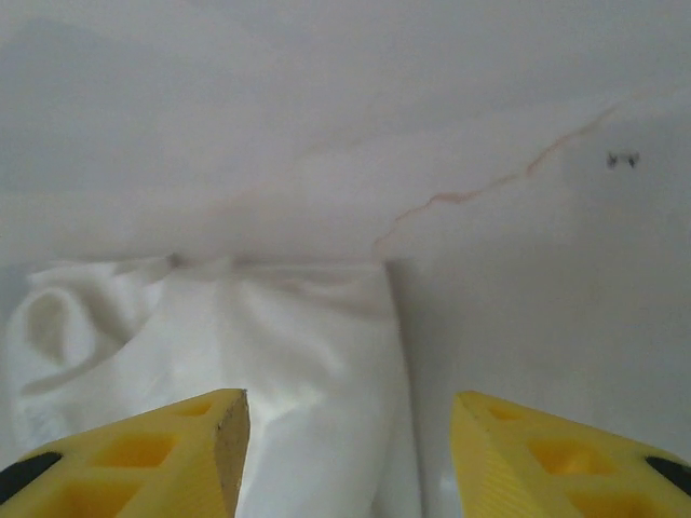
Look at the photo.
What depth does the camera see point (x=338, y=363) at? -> 4.8 in
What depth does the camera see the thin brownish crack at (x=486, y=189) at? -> 4.5 in
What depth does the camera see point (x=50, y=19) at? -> 8.1 in
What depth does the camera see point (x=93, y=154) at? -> 8.1 in
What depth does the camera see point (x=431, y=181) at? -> 4.8 in
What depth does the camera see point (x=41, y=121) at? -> 8.9 in
